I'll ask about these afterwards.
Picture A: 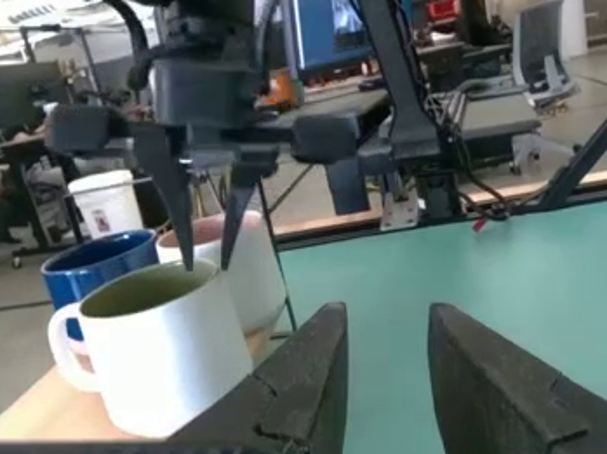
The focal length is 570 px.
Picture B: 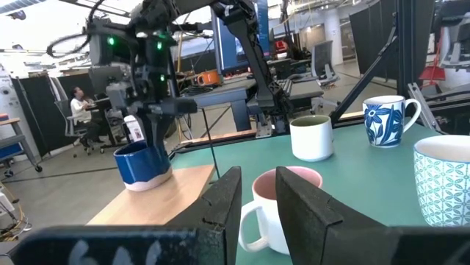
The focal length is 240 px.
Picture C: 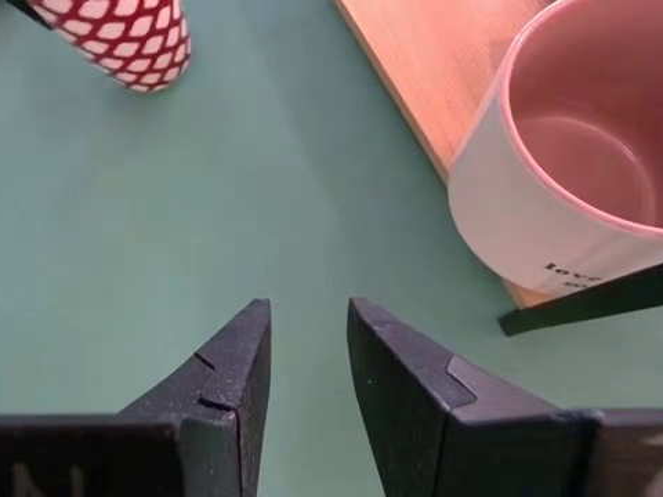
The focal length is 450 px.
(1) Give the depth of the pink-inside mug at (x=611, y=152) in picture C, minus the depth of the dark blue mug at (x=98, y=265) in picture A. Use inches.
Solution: -10.4 inches
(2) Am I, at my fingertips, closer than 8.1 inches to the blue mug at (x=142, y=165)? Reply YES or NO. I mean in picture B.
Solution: NO
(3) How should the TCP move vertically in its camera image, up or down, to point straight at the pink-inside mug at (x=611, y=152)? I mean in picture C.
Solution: up
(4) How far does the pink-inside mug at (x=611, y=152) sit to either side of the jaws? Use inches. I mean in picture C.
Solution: right 5.9 inches
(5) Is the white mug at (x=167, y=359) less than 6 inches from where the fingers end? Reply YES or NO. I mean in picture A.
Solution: NO
